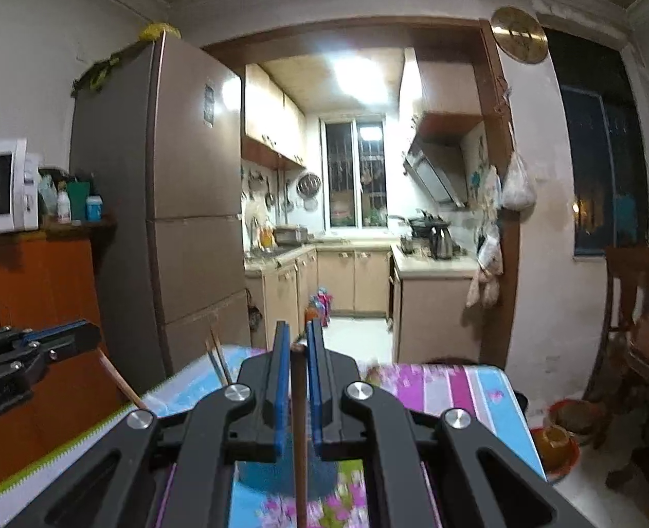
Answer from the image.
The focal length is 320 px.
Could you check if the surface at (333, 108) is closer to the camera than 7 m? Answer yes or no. yes
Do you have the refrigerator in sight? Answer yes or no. yes
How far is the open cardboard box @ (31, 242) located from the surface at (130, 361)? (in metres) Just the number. not in view
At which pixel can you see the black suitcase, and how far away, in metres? black suitcase not found
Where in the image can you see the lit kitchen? (349, 223)
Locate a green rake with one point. no green rake visible
